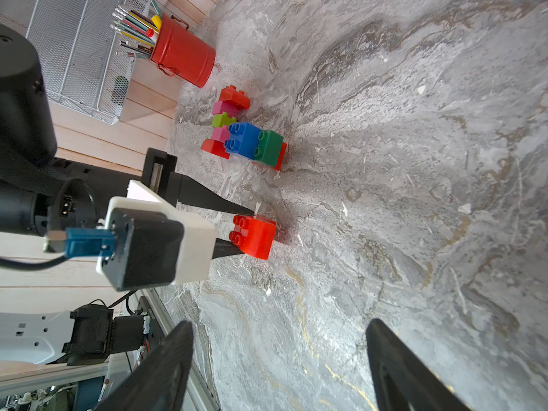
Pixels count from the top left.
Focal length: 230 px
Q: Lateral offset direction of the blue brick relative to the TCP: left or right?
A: left
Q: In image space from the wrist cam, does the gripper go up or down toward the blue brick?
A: up
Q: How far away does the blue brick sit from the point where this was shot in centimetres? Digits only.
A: 23.9
